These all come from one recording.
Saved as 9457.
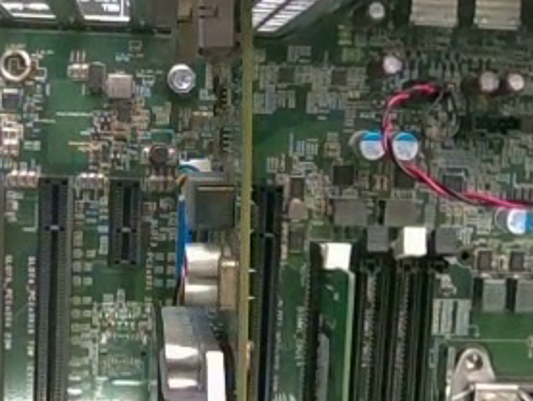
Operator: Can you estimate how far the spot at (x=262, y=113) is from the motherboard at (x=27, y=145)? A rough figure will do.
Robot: About 7 cm
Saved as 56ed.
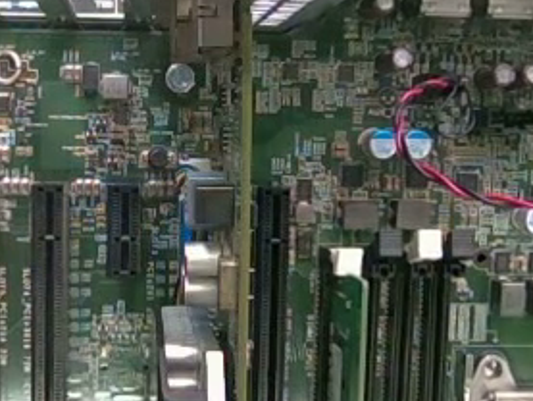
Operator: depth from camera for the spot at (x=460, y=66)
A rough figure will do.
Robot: About 22 cm
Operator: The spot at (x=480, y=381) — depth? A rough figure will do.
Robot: About 23 cm
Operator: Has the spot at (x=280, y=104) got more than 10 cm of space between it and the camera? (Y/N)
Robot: Y
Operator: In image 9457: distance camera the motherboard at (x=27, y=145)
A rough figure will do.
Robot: About 22 cm
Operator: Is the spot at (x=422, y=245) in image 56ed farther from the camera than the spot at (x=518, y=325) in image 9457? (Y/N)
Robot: N
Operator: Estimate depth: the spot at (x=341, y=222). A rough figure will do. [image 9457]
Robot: About 23 cm
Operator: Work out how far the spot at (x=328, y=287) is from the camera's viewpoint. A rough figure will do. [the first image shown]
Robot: About 22 cm
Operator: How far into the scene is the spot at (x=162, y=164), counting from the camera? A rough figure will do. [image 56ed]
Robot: About 21 cm
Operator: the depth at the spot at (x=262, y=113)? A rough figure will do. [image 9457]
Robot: About 23 cm
